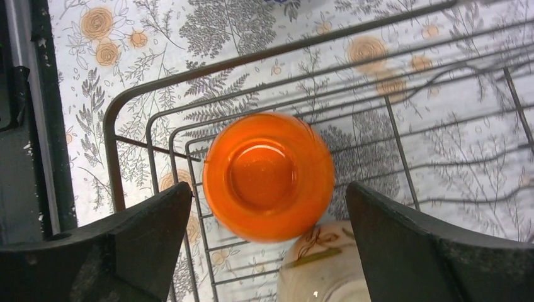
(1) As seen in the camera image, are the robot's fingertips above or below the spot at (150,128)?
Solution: Below.
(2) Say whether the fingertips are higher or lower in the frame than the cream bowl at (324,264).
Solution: Higher.
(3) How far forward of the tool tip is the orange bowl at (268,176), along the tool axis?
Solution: About 1.2 in.
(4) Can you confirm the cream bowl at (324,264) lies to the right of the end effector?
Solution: Yes.
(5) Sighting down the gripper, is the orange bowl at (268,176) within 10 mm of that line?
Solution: No.
